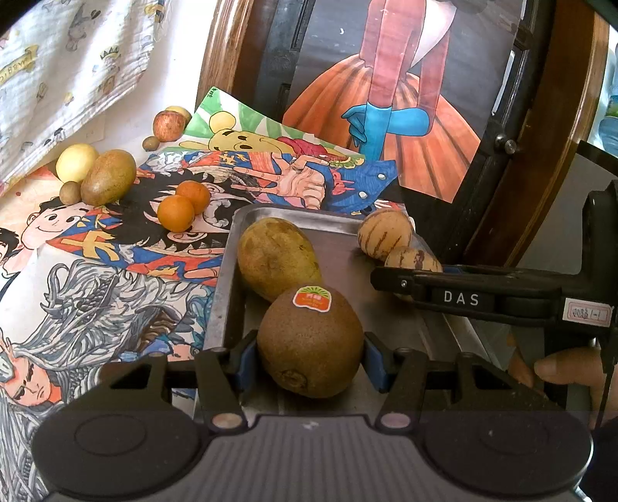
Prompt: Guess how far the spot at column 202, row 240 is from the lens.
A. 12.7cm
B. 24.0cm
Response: B.

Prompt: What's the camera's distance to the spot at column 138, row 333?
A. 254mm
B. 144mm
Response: B.

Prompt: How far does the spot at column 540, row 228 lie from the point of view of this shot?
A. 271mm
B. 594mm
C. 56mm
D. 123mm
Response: B.

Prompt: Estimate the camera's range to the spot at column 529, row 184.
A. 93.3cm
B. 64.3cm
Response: B.

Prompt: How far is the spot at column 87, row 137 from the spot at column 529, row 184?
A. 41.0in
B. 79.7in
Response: A.

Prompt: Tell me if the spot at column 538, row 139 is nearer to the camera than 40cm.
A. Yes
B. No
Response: B.

